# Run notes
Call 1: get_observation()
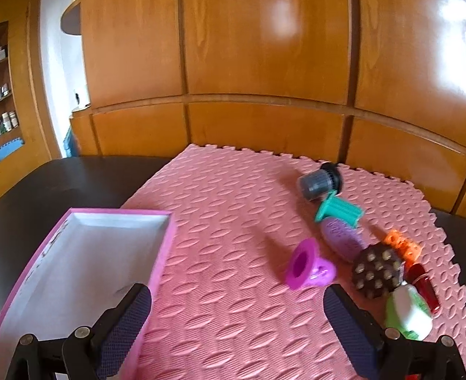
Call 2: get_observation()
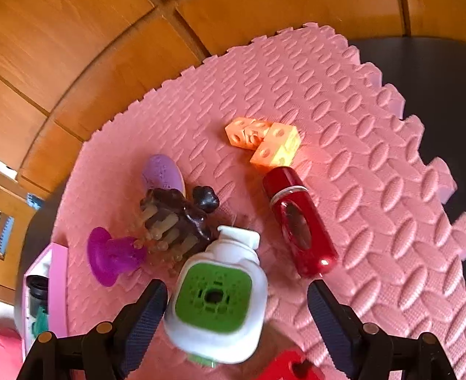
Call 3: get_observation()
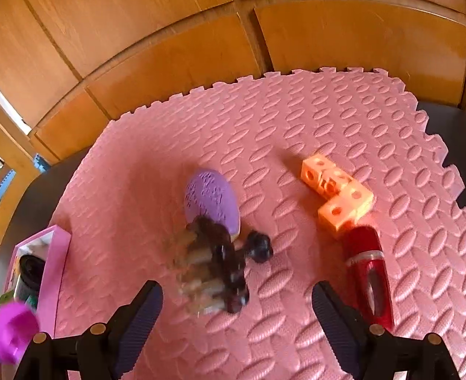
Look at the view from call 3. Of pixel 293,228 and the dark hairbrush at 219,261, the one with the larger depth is pixel 293,228.
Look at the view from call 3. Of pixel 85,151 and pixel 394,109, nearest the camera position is pixel 394,109.
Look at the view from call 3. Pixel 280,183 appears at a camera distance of 193 mm.
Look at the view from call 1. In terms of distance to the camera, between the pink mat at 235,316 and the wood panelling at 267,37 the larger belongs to the wood panelling.
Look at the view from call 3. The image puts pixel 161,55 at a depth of 338 mm.
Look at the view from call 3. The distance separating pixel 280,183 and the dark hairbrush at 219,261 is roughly 104 mm.
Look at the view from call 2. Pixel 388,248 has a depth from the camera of 108 mm.
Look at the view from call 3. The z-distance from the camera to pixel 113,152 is 346 mm.
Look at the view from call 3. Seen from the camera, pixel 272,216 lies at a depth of 175 mm.
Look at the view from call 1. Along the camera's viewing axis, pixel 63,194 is 482 mm out.
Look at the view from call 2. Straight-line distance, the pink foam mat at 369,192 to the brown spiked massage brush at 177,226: 126 mm.
